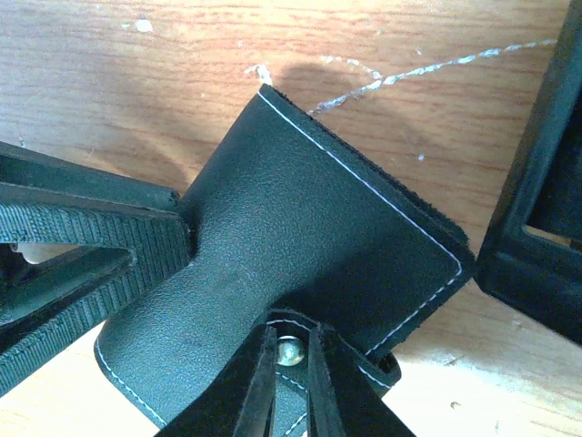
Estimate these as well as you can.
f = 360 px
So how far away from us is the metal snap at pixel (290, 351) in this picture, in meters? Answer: 0.098 m.
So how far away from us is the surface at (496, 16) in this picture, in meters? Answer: 0.092 m.
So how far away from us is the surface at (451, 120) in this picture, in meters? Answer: 0.098 m.
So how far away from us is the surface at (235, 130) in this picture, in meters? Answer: 0.111 m.
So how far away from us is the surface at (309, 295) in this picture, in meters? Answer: 0.105 m.
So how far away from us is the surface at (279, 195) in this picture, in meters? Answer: 0.105 m.
